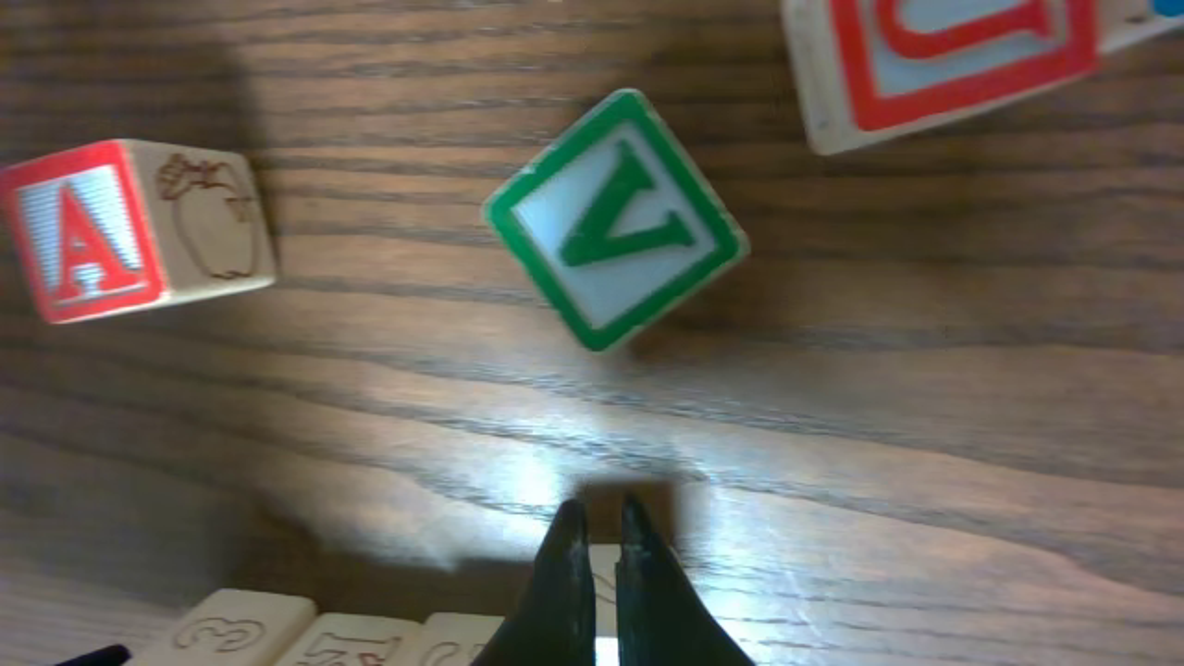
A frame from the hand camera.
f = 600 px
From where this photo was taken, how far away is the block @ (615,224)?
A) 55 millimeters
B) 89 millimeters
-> B
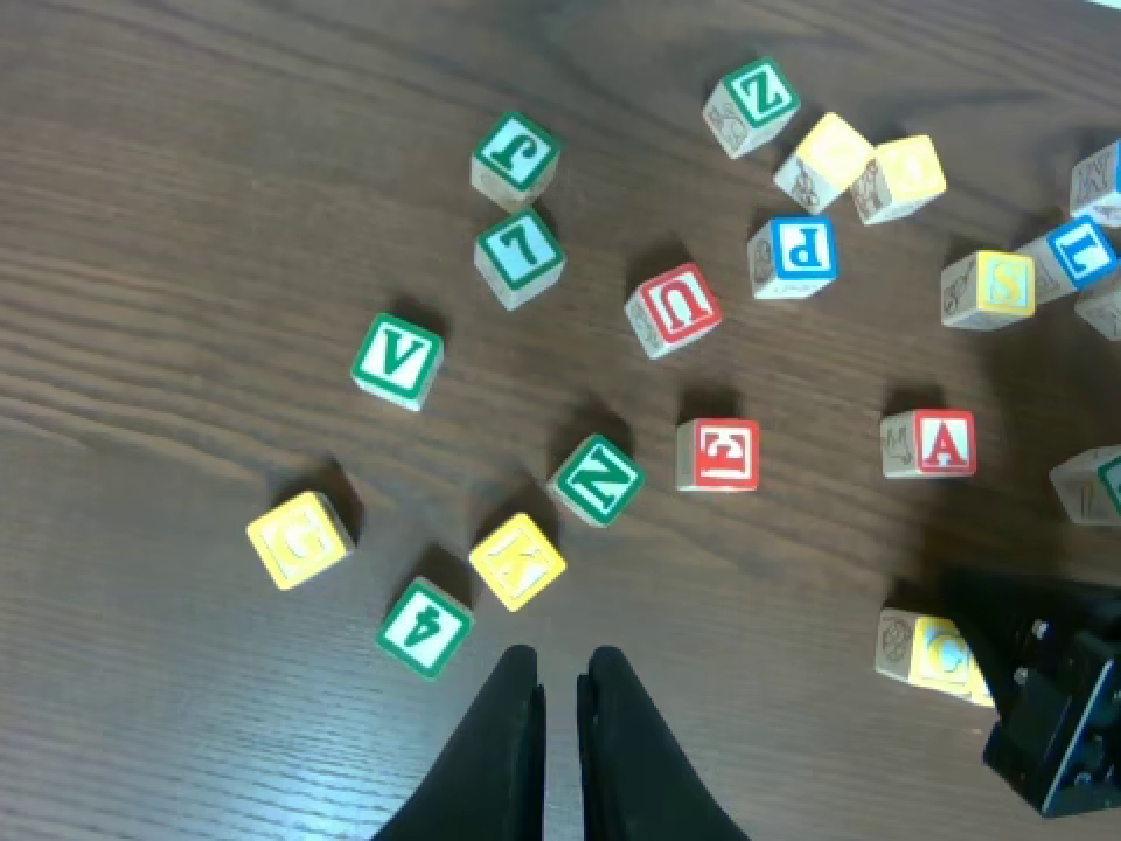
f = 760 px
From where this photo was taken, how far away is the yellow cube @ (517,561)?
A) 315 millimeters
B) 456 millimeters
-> A
